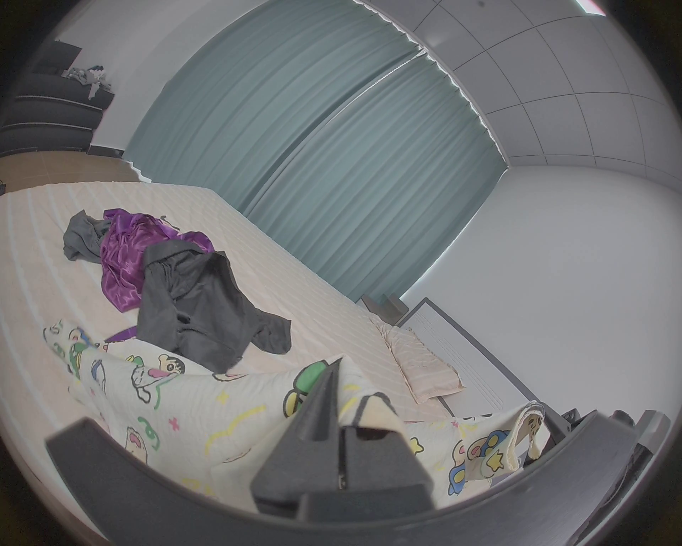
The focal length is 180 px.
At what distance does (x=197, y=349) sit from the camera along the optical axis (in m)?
0.235

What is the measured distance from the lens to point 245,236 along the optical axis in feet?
3.001

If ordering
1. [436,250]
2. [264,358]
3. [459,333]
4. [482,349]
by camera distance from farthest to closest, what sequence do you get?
1. [436,250]
2. [459,333]
3. [482,349]
4. [264,358]

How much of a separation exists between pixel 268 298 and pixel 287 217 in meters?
1.049

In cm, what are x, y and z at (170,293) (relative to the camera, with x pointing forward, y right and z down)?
(25.4, -30.0, 3.6)

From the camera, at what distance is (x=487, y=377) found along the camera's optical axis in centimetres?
81.6

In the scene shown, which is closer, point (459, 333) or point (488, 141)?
point (459, 333)

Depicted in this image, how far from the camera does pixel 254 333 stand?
389 mm

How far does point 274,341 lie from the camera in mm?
459

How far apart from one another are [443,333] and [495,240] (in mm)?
991

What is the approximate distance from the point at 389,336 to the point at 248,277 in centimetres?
97.8

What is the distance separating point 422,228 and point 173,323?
1.931 m

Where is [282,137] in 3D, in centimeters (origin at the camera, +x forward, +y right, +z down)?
(124.9, -46.0, -110.0)

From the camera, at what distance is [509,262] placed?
1138 mm

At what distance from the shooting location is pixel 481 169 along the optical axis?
1.570 m

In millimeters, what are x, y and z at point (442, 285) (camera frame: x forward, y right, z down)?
(1588, 958, 113)

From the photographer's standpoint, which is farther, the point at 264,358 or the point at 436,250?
the point at 436,250

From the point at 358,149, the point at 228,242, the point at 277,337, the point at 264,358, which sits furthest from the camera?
the point at 358,149

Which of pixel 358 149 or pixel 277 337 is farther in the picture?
pixel 358 149

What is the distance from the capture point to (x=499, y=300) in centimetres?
105.3

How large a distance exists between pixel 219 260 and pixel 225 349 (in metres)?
0.174

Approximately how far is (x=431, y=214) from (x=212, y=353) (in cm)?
195.1

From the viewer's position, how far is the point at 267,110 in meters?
1.142
